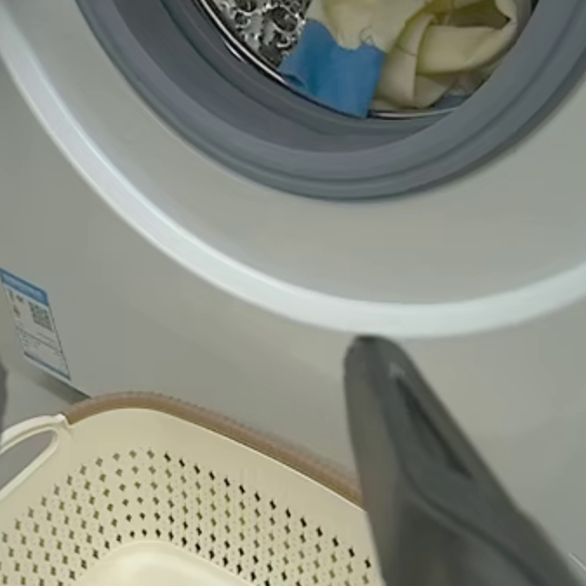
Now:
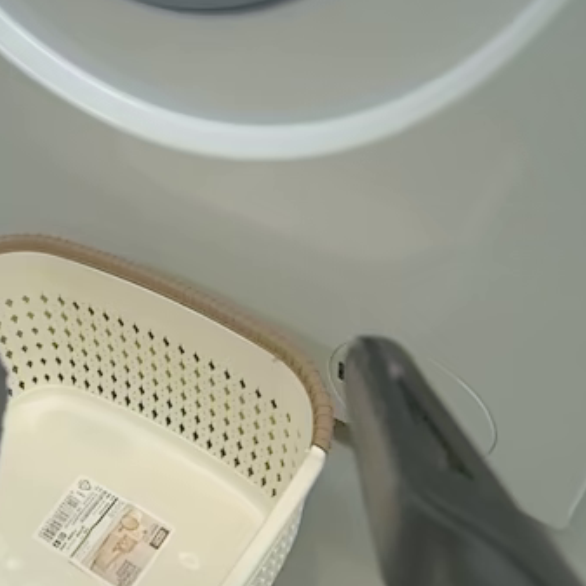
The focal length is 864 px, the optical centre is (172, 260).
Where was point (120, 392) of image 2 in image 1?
[221, 556]
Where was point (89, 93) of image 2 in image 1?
[211, 264]
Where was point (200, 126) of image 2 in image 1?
[321, 300]
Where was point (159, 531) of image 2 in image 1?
out of view
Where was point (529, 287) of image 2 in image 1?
out of view
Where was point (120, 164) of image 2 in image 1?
[237, 331]
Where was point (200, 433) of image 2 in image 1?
out of view
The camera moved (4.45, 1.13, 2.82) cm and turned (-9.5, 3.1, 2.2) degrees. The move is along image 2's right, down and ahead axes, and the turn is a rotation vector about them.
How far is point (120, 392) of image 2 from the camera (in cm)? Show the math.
Same point in image 1: (221, 556)
Lens distortion: small
Without the rotation = (221, 556) rotated by (9.5, -3.1, -2.2) degrees = (181, 402)
Disparity in x = 181 - 120 = 61 px
Pixels from centre = 181 - 172 = 9 px
Depth = (focal length × move right - pixels from centre × move ahead) / disparity = (864 × 4.45 - 9 × 2.82) / 61 = (3844.8 - 25.38) / 61 = 3819.42 / 61 = 62.6 cm
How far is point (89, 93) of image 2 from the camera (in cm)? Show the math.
Same point in image 1: (211, 264)
Lens distortion: small
Without the rotation = (211, 264) rotated by (9.5, -3.1, -2.2) degrees = (162, 119)
Disparity in x = 162 - 89 = 73 px
Pixels from centre = 162 - 172 = -10 px
Depth = (focal length × move right - pixels from centre × move ahead) / disparity = (864 × 4.45 - (-10) × 2.82) / 73 = (3844.8 - (-28.2)) / 73 = 3873 / 73 = 53.1 cm
